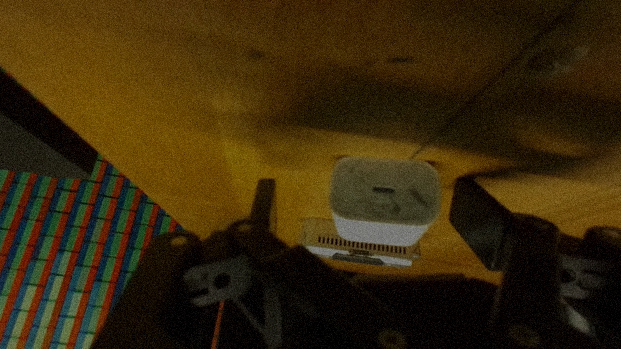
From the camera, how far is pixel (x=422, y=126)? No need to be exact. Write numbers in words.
Twelve centimetres.
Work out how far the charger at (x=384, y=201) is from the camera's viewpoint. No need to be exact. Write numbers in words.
Fourteen centimetres.
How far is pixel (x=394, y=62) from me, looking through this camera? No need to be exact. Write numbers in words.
Nine centimetres.
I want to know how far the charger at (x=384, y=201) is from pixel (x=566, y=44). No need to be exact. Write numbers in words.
Eight centimetres.
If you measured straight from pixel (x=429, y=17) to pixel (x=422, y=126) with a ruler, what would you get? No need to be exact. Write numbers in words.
Five centimetres.
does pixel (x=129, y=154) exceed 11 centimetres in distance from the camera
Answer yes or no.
Yes.
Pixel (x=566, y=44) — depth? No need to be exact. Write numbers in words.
Seven centimetres.
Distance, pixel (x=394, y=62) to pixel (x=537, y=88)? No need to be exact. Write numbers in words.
Four centimetres.
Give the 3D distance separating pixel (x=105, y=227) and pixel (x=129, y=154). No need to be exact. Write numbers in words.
Sixty-four centimetres.
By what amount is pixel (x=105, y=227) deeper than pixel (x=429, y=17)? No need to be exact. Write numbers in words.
Sixty-four centimetres.
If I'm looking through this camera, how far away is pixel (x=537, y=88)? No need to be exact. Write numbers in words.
Nine centimetres.
